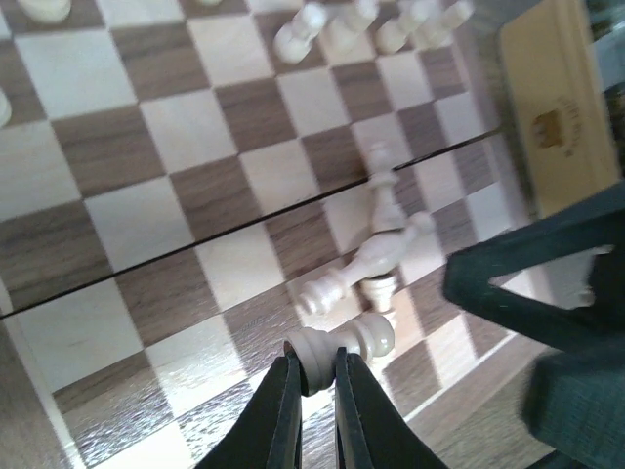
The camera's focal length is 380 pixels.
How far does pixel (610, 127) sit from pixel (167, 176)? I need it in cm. 37.2
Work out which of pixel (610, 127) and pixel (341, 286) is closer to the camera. pixel (341, 286)
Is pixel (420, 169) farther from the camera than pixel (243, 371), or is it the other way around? pixel (420, 169)
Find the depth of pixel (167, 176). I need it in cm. 14.9
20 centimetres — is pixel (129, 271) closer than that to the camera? Yep
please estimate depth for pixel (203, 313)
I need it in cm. 15.1
